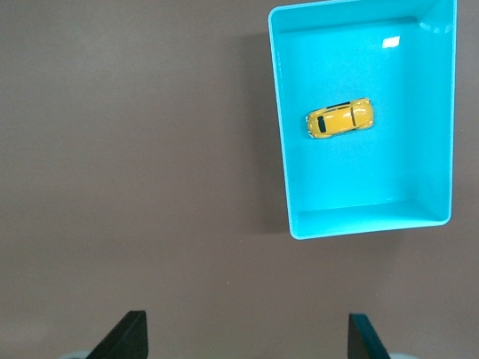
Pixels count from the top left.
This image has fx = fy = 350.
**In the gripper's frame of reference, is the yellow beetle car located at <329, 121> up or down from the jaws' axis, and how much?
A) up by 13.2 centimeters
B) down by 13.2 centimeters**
A)

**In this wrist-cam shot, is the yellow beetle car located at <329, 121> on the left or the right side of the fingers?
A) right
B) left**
A)

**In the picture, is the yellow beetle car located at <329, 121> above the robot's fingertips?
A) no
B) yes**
B)

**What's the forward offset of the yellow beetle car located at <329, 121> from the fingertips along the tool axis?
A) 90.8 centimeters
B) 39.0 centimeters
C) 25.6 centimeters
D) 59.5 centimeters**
B)

